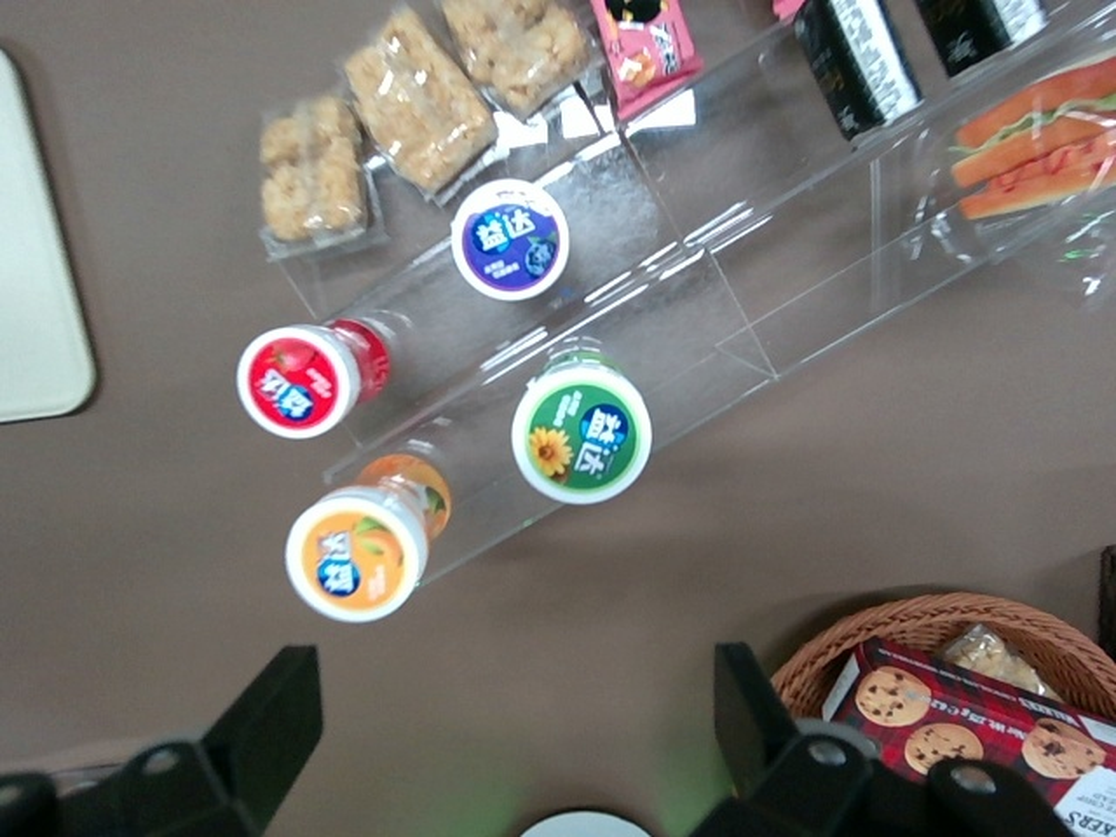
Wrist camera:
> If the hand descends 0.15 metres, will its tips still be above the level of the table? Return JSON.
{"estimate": true}
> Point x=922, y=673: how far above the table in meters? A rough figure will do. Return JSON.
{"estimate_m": 0.07}
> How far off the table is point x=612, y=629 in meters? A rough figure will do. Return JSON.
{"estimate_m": 0.00}
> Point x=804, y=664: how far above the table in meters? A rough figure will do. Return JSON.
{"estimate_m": 0.05}
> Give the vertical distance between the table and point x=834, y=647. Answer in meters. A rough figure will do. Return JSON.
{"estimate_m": 0.05}
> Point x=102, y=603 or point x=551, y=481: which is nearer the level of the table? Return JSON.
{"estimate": "point x=102, y=603"}
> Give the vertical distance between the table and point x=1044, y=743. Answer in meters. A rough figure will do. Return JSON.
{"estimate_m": 0.09}
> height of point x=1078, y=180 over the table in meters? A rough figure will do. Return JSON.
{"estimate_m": 0.20}
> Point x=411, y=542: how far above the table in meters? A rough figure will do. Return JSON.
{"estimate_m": 0.23}
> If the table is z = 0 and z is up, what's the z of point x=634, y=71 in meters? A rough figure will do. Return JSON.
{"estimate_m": 0.06}
